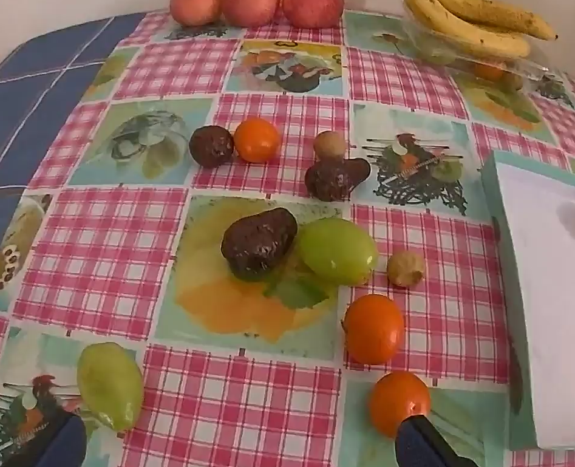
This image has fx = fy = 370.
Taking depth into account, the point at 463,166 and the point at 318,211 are 0.146 meters apart.
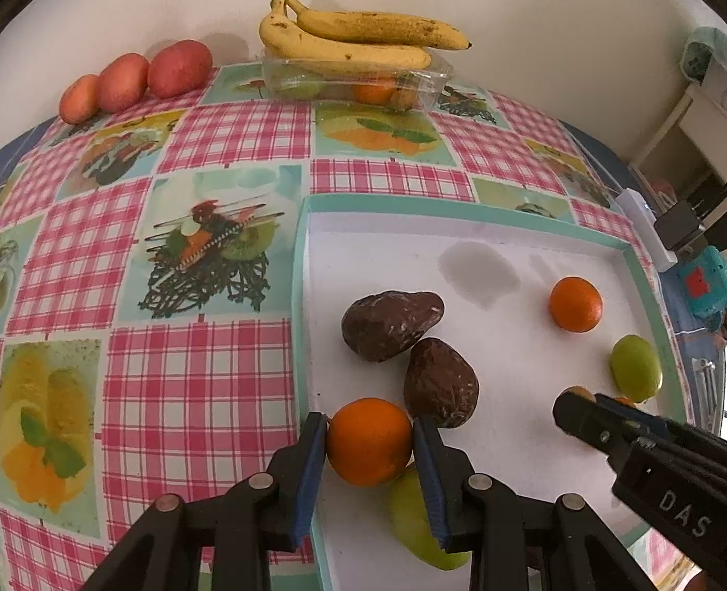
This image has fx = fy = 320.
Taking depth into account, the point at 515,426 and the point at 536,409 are 0.019 meters apart.
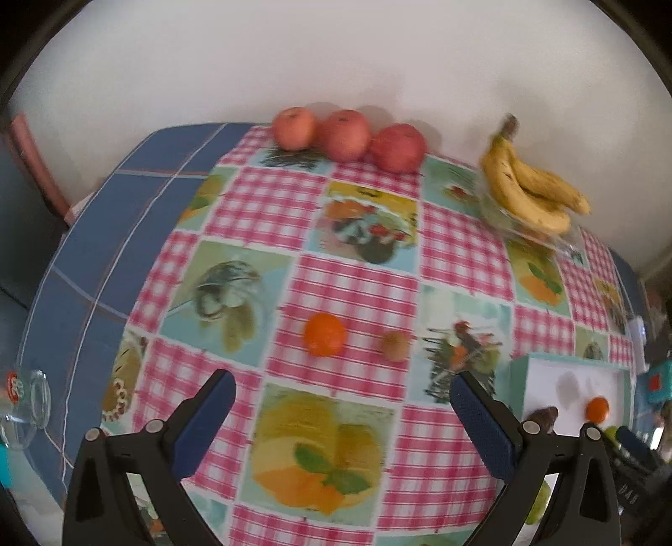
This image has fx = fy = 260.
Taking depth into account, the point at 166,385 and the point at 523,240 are 0.461 meters apart.
